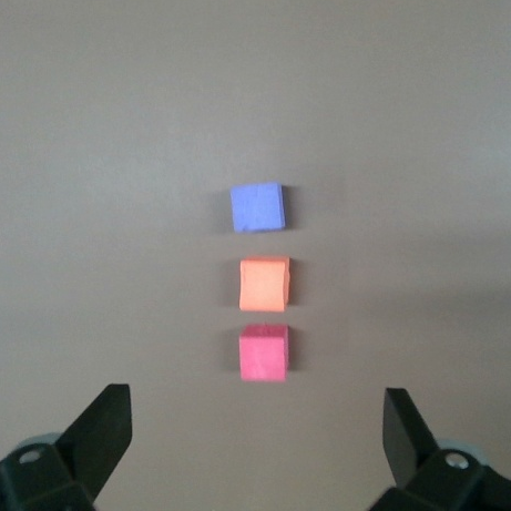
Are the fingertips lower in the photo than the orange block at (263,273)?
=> Yes.
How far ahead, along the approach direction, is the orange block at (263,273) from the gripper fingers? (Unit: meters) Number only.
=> 0.40
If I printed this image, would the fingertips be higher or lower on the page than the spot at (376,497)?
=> Higher.
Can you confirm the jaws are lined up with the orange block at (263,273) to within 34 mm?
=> Yes.
